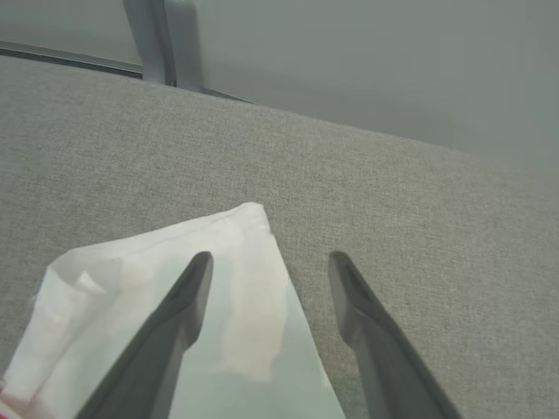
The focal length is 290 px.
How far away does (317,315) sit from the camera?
0.145m

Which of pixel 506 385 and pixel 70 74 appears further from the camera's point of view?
pixel 70 74

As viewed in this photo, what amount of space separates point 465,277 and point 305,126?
13.7cm

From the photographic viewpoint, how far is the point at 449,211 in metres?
0.190

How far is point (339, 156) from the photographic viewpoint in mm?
192

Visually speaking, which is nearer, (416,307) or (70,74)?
(416,307)

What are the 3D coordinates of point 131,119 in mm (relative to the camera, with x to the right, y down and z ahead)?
(-88, -54, 171)

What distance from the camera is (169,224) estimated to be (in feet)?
0.483

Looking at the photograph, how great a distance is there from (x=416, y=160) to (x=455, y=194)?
0.034 meters

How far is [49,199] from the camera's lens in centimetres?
14.0

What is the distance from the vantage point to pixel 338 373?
0.445 feet

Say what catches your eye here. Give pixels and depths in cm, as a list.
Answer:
- white sleeve (137, 279): 12.6 cm

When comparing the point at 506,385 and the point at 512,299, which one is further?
the point at 512,299

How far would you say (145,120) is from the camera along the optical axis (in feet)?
0.566

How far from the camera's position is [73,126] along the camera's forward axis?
0.160 metres

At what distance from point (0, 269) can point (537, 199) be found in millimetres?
331

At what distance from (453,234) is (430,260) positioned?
0.027m

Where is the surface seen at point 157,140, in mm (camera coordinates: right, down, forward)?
(-72, -40, 168)
